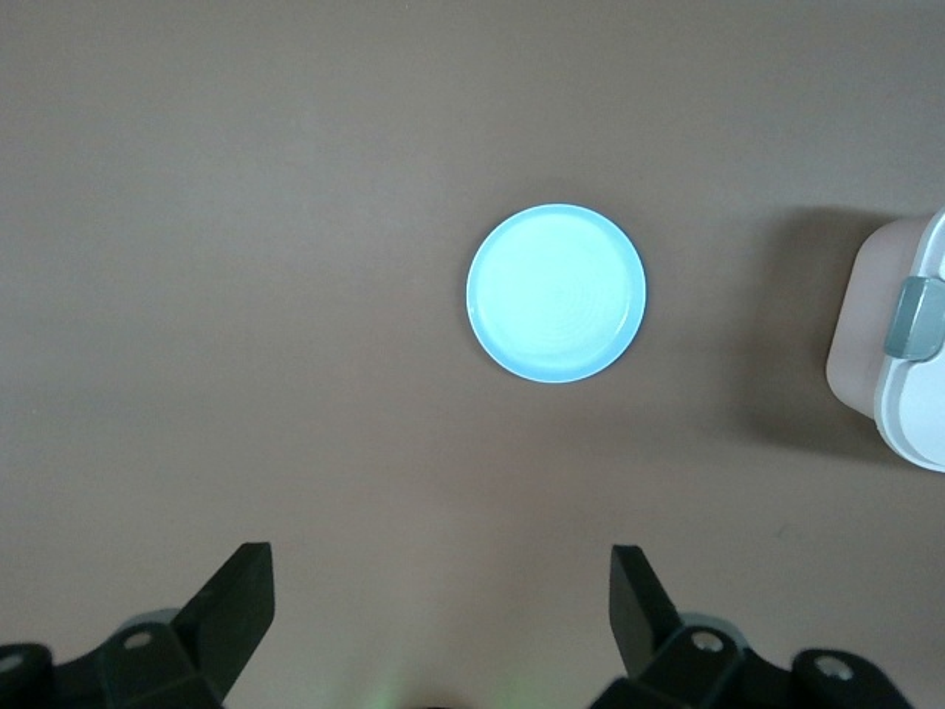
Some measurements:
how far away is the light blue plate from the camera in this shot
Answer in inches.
about 24 inches
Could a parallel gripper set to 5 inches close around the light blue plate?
nope
